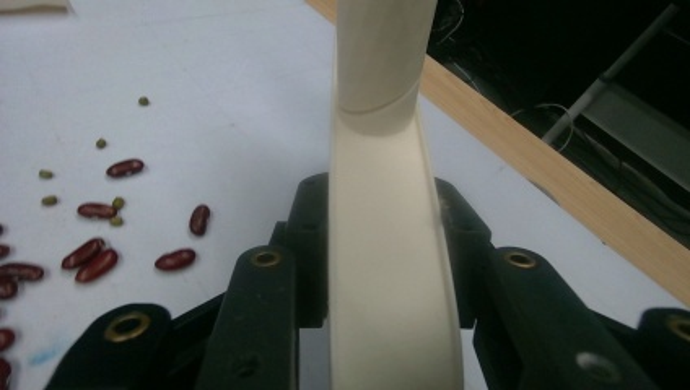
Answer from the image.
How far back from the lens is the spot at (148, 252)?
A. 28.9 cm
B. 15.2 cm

B.

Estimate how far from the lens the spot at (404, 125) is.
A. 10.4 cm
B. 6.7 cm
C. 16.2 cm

A.

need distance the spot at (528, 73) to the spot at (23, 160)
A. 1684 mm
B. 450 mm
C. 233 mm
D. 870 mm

A.

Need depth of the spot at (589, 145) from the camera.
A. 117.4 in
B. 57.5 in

B.

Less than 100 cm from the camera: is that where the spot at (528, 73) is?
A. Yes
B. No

B.

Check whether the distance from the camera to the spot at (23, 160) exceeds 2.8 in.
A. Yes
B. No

A.

